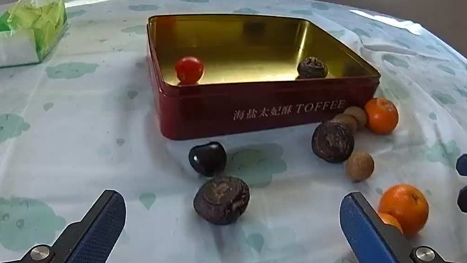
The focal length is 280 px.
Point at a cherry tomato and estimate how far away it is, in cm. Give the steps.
Pixel: (188, 68)
Endpoints: (175, 70), (203, 70)
Size in pixels = 203 − 175 = 28 px
Real size ≈ 3.0 cm
Distance = focal length × real size ÷ size in pixels = 280 × 3.0 ÷ 28 = 30.0 cm
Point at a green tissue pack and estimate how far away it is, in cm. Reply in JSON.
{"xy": [24, 35], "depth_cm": 28.0}
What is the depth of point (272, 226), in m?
0.18
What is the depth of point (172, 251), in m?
0.15
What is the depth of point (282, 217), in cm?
18.6
